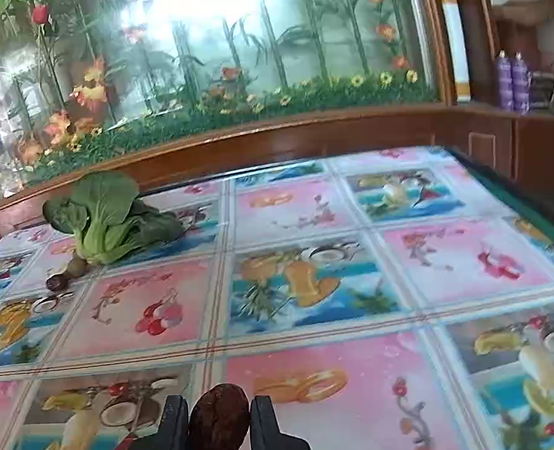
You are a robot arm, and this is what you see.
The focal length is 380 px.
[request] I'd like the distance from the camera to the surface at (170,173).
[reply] approx. 45.9 inches
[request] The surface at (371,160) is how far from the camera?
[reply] approx. 20.1 inches
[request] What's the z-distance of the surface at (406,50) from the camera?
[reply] approx. 47.4 inches
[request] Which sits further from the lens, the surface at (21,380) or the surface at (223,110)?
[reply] the surface at (223,110)
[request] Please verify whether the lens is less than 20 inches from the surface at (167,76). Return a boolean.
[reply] false
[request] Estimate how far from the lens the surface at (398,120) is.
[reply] approx. 47.0 inches
